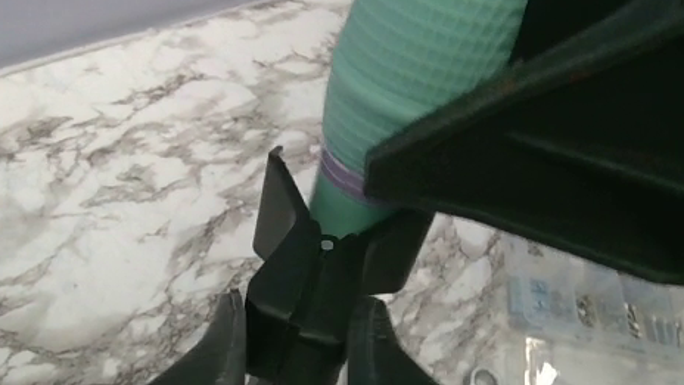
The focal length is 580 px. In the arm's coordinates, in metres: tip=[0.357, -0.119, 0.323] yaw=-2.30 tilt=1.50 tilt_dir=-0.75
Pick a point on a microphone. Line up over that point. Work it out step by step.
Microphone: at (437, 14)
Spot straight below the gripper: (311, 316)
Gap right in the image ≈ 0.014 m
Gap up in the image ≈ 0.045 m
Image right, in the arm's axes = (cos(yaw), sin(yaw)) = (cos(-2.30), sin(-2.30)) = (-0.666, -0.746)
Image up, in the arm's axes = (-sin(yaw), cos(yaw)) = (0.746, -0.666)
Move = gap right × image right + gap up × image up = 0.014 × (-0.666, -0.746) + 0.045 × (0.746, -0.666) = (0.024, -0.040) m
Goal = tip + move = (0.357, -0.119) + (0.024, -0.040) = (0.381, -0.159) m
Distance to move = √(0.024² + (-0.040)²) = 0.047 m
Lined up before moving (within 0.02 m)? 0.047 ≥ 0.02, so no
